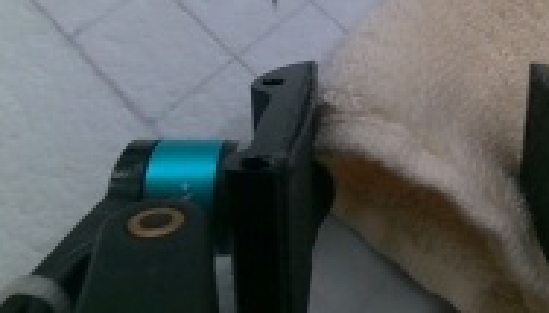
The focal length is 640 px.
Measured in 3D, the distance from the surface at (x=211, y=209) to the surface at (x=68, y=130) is 1.9 inches.
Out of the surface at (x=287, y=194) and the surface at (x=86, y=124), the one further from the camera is the surface at (x=86, y=124).
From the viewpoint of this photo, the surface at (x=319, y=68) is 4.0 inches away.
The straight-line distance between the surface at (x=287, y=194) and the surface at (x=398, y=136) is 1.0 inches.
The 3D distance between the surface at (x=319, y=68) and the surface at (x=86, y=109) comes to 1.7 inches.
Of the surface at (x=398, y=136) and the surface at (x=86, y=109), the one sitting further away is the surface at (x=86, y=109).
